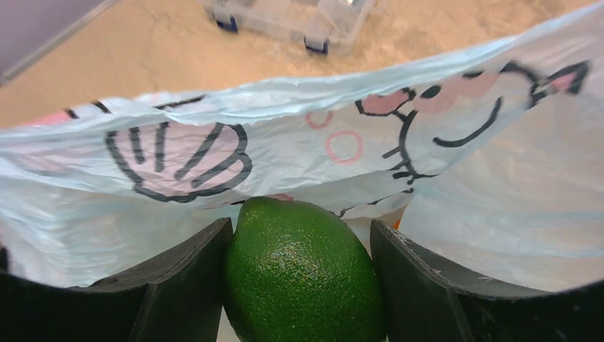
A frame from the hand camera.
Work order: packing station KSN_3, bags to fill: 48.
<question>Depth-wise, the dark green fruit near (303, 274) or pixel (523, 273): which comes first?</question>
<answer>dark green fruit near (303, 274)</answer>
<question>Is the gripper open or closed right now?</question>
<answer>Closed around an object.</answer>
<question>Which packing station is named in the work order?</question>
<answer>The work order names packing station KSN_3.</answer>
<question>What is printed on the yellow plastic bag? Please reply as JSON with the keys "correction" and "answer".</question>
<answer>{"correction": "The bag is not yellow; it is a pale, whitish blue.", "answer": "Black line drawings with some pink patches and circles."}</answer>
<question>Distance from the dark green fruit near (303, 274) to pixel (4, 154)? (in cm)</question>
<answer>11.2</answer>
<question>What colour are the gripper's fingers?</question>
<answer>Black or dark grey.</answer>
